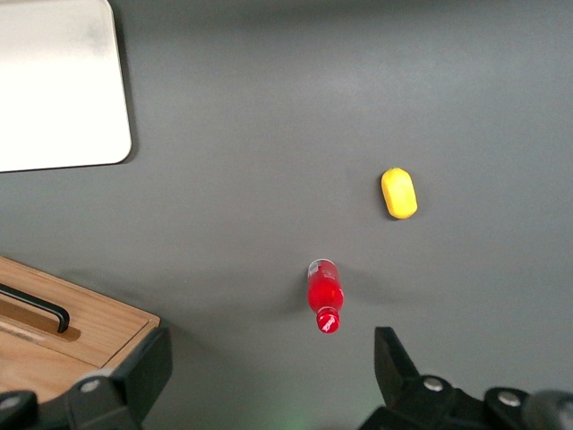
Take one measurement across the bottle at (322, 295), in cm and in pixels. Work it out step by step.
True size ≈ 4.9 cm
Edges: (308, 296), (343, 295)
Apparent size = sqrt((343 - 308)^2 + (296 - 295)^2) = 35 px
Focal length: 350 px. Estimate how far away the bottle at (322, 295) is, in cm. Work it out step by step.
Depth = focal length * true size / apparent size = 350 * 4.9 / 35 = 49.0 cm
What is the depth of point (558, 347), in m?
0.625
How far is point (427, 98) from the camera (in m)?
0.558
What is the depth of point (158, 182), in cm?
59.1
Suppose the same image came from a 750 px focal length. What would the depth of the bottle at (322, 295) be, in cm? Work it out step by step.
Depth = focal length * true size / apparent size = 750 * 4.9 / 35 = 105.0 cm
